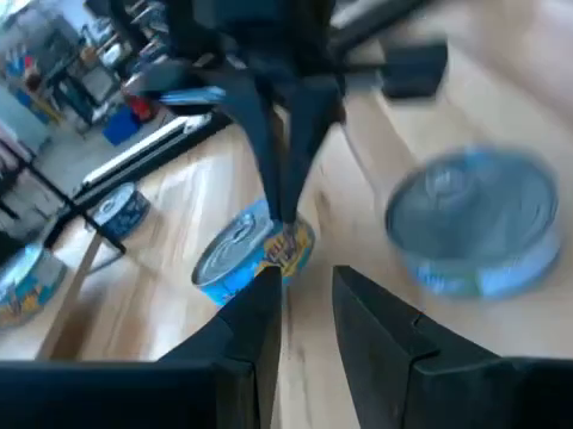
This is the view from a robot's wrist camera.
Estimate the depth separation of pixel (11, 353) relative to pixel (537, 318). Give it in metres.
0.155 m

What distance is pixel (432, 265) from the camera at, in metres?
0.196 m

Which is nearest the camera out of pixel (17, 63) and pixel (153, 63)?
pixel (153, 63)

Is the separation between pixel (79, 44) and the camera under 3.1 m? Answer yes or no.
no

